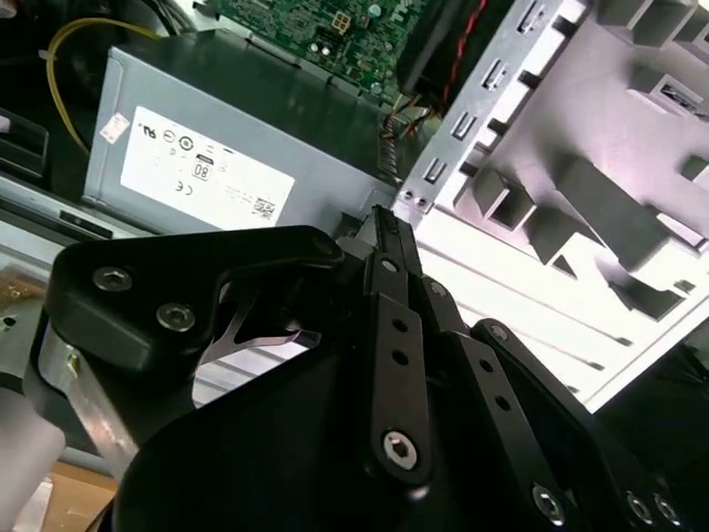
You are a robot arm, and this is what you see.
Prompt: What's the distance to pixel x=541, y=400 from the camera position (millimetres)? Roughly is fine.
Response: 102 mm

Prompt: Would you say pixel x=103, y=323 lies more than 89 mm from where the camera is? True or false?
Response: false

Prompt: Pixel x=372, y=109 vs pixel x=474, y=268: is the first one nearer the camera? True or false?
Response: true

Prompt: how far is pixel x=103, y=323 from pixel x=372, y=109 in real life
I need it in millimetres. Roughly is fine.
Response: 293 mm

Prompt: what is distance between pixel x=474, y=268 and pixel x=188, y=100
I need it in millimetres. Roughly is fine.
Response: 297 mm

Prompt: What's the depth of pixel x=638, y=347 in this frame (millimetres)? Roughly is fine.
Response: 452 mm

